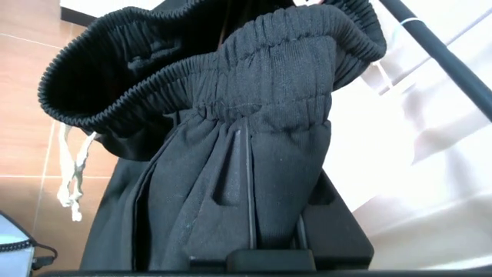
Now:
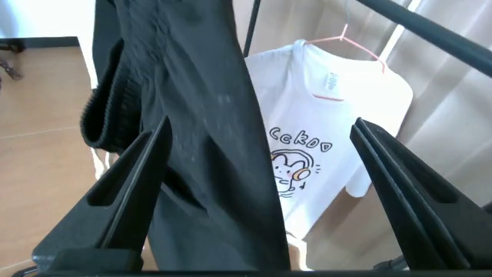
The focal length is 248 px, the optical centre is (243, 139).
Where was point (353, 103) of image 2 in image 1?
[355, 135]
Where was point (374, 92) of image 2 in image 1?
[378, 132]
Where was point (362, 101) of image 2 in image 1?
[364, 136]
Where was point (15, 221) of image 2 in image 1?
out of view
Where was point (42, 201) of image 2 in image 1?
out of view
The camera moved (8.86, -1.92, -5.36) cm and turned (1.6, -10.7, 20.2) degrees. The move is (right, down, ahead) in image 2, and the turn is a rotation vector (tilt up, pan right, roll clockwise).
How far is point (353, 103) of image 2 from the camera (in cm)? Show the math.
Same point in image 1: (355, 135)
Lens distortion: small
Without the rotation = (355, 135) rotated by (-1.6, 10.7, -20.2) degrees = (407, 91)
Parallax in x = 407 - 353 = 54 px
Pixels from centre = 407 - 243 = 164 px
Depth = (focal length × move right - pixels from centre × move ahead) / parallax = (248 × 8.86 - 164 × (-5.36)) / 54 = (2197.28 - (-879.04)) / 54 = 3076.32 / 54 = 57.0 cm
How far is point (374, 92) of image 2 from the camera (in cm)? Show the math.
Same point in image 1: (378, 132)
Lens distortion: small
Without the rotation = (378, 132) rotated by (-1.6, 10.7, -20.2) degrees = (433, 78)
Parallax in x = 433 - 374 = 59 px
Pixels from centre = 433 - 243 = 190 px
Depth = (focal length × move right - pixels from centre × move ahead) / parallax = (248 × 8.86 - 190 × (-5.36)) / 59 = (2197.28 - (-1018.4)) / 59 = 3215.68 / 59 = 54.5 cm
